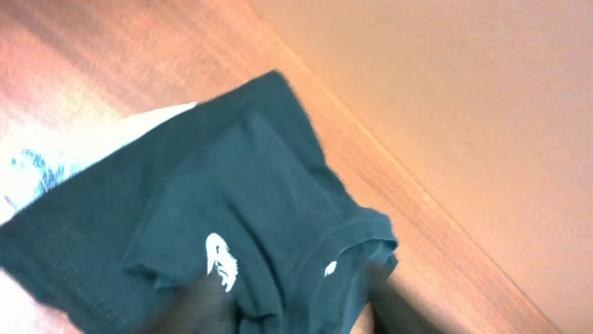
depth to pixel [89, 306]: 18cm
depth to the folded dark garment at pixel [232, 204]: 22cm
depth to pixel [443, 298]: 47cm
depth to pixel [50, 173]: 24cm
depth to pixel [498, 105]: 40cm
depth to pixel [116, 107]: 29cm
